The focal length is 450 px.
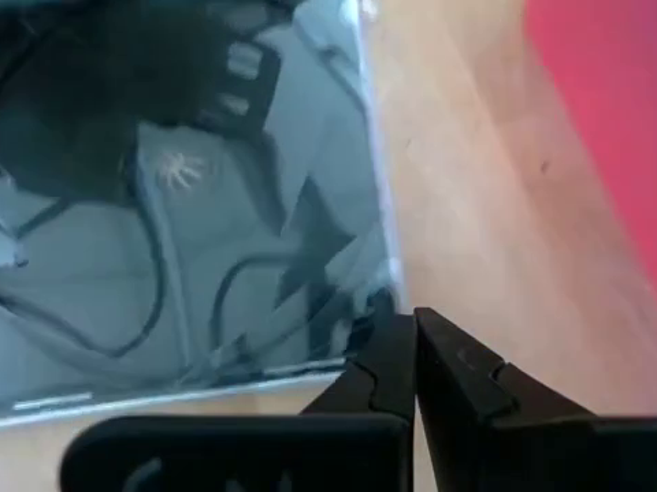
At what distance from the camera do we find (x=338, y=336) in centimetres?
13.0

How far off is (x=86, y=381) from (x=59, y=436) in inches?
0.63

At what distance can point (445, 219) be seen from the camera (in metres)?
0.131

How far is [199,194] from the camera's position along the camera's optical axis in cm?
14.4

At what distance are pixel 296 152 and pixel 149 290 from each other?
0.061 meters

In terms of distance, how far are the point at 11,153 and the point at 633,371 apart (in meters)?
0.200

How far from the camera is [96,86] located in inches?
6.07

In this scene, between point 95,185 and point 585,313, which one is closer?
point 585,313

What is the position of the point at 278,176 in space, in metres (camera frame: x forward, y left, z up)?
(0.143, 0.015, 0.022)

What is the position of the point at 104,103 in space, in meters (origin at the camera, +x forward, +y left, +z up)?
(0.153, 0.073, 0.047)

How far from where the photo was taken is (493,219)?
0.129 m

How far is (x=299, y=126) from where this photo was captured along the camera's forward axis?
14.4 centimetres

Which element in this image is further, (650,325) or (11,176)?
(11,176)

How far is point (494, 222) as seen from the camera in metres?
0.129

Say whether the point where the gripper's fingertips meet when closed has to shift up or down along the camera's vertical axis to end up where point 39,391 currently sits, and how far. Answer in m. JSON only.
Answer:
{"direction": "down", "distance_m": 0.022}

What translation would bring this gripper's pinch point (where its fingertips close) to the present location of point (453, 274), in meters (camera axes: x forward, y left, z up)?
(0.020, -0.016, 0.011)

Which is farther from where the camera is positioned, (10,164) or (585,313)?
(10,164)

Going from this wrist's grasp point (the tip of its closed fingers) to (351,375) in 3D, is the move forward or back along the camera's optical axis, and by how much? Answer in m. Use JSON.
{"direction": "back", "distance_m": 0.037}

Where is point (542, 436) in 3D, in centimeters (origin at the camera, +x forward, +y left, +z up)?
(4.2, -2.1, -1.9)

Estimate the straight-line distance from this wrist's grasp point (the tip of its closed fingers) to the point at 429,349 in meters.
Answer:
0.024

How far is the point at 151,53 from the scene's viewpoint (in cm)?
15.5

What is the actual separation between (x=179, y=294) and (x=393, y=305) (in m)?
0.064

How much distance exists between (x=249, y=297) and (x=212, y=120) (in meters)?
0.059

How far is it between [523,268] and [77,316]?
0.132 meters

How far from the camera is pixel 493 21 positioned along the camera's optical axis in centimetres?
14.2
